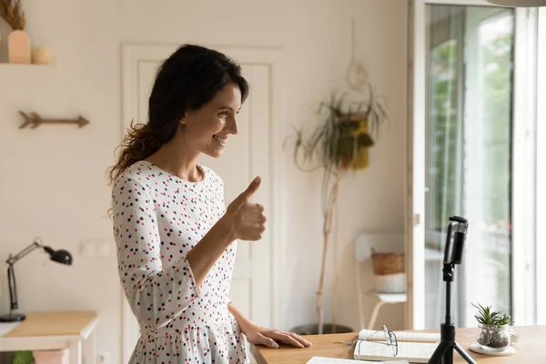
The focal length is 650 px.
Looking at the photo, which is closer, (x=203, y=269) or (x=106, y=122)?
(x=203, y=269)

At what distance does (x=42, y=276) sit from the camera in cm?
363

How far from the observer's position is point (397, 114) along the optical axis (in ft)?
13.3

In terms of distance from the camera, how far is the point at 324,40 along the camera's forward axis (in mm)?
3932

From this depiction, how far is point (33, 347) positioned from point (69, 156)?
1088mm

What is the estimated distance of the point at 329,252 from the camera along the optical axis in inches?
157

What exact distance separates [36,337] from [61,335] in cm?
11

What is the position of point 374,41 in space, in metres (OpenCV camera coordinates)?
(0.63, -0.87, 4.00)

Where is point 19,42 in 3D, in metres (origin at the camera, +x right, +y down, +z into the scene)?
(-1.37, -0.75, 3.49)

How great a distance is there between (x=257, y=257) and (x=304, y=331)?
52cm

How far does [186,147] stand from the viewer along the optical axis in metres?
1.62

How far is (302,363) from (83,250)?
92.1 inches

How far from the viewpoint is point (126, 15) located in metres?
3.69

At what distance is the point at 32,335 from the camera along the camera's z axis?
3119mm

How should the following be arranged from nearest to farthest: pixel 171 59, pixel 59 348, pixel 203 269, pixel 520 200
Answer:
pixel 203 269 < pixel 171 59 < pixel 59 348 < pixel 520 200

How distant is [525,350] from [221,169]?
2331 millimetres

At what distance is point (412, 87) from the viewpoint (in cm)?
352

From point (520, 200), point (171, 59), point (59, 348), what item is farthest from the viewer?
point (520, 200)

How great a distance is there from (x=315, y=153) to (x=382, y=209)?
0.57 metres

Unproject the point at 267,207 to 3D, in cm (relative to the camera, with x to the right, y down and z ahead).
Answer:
(-4, 15, 386)

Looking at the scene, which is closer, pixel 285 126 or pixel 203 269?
pixel 203 269

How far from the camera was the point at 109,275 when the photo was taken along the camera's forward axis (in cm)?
368

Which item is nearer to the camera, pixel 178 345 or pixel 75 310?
pixel 178 345
